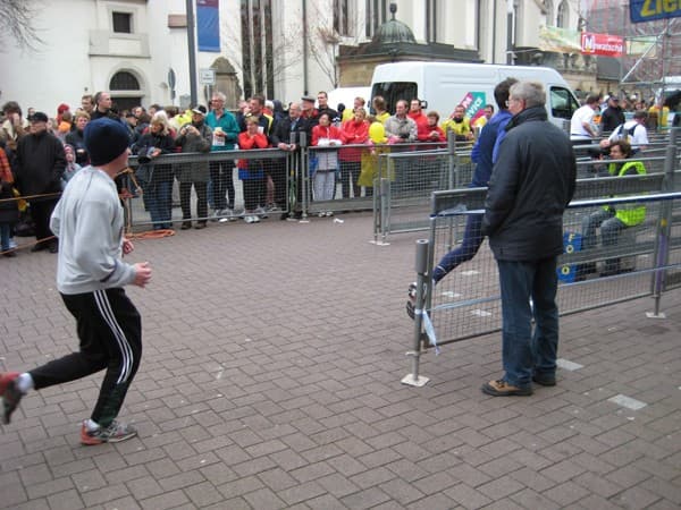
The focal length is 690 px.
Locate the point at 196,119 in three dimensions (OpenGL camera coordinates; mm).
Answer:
(-2297, 2170, -11078)

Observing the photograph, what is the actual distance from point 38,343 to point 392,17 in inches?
1435

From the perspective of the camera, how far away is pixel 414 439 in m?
4.02

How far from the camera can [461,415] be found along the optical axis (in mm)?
4328

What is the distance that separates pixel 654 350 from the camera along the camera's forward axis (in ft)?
17.8

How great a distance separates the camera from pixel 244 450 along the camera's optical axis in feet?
12.8

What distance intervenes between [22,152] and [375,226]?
488 centimetres

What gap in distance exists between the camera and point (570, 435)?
13.3ft

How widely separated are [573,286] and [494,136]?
1706 millimetres

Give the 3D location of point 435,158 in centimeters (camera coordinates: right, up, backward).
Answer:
(137, 140, -1000)

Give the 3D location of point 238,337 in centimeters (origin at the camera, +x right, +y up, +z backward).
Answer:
(-85, -69, -580)

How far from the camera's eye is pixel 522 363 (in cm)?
451

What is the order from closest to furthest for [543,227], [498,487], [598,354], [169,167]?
[498,487] → [543,227] → [598,354] → [169,167]

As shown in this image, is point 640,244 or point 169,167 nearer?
point 640,244

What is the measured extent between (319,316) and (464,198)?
193cm

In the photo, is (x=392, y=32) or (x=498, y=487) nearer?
(x=498, y=487)

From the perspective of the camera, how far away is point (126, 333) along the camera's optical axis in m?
3.85

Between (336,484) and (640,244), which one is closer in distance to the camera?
(336,484)

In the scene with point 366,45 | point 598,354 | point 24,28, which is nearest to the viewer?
point 598,354

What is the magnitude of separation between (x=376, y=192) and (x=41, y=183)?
14.9 feet

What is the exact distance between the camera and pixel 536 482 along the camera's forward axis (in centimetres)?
354

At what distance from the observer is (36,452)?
12.8 feet

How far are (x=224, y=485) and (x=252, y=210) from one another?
8216 millimetres
